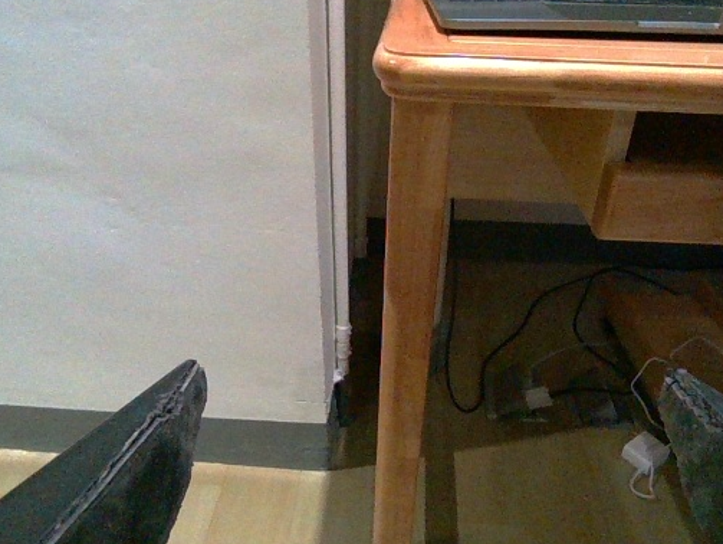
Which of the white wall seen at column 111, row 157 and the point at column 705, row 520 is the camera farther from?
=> white wall seen at column 111, row 157
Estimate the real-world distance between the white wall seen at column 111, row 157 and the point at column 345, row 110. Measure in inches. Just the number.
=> 11.6
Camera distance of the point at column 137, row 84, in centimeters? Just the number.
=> 64.2
